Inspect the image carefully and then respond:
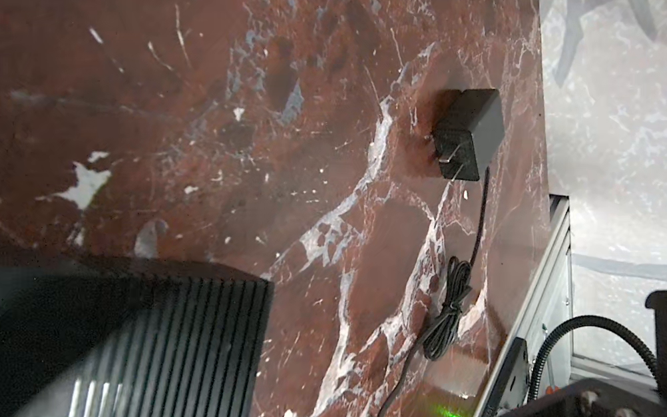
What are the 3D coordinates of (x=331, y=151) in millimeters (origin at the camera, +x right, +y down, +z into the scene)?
(1, -24, 199)

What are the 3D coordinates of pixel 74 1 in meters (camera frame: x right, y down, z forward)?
(-0.063, -0.048, 0.120)

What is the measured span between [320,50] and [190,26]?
5.9cm

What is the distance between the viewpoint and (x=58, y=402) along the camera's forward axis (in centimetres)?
10.2

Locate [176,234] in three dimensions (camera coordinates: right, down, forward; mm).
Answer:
(-48, 7, 148)

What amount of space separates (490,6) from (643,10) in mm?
221

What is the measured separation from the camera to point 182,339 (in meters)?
0.12

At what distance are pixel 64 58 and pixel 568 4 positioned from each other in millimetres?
483

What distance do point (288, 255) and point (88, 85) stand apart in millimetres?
90

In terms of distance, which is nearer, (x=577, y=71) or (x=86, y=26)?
(x=86, y=26)

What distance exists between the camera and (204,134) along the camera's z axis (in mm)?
151

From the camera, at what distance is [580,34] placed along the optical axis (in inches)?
17.70

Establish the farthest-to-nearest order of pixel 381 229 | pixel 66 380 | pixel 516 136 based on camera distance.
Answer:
pixel 516 136, pixel 381 229, pixel 66 380

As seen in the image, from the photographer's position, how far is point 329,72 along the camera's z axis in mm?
192

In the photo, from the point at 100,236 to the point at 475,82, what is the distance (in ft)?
0.84

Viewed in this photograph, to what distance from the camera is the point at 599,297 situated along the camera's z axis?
60.7 cm

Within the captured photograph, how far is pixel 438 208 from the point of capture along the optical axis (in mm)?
281

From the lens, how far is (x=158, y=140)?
0.14 metres

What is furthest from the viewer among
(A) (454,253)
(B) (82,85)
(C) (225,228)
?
(A) (454,253)

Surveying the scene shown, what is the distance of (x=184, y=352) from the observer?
12.4cm

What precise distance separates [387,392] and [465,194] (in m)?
0.14

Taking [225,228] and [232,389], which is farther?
[225,228]

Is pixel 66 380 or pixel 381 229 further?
pixel 381 229
